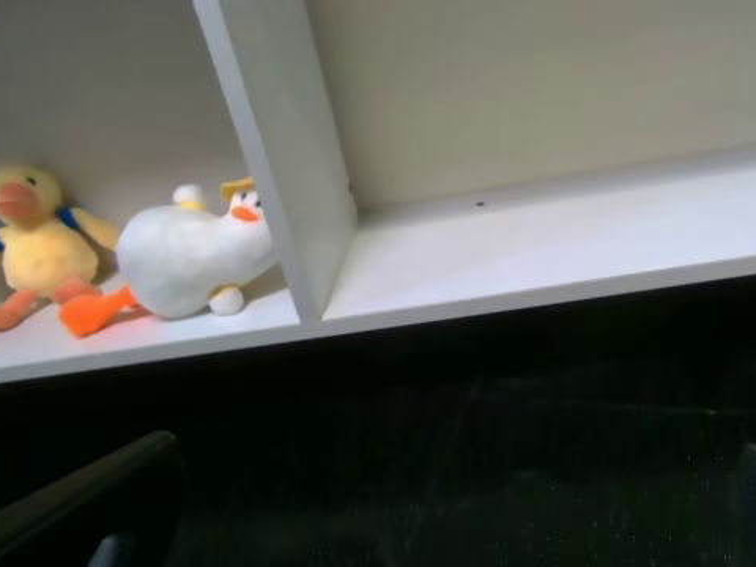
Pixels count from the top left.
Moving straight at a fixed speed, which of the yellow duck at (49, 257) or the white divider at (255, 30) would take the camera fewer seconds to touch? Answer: the white divider
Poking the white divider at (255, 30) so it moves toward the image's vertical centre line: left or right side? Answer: left
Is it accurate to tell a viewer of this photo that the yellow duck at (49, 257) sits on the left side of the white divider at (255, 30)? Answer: yes
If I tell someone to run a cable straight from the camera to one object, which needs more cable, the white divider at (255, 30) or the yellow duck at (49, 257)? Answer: the yellow duck
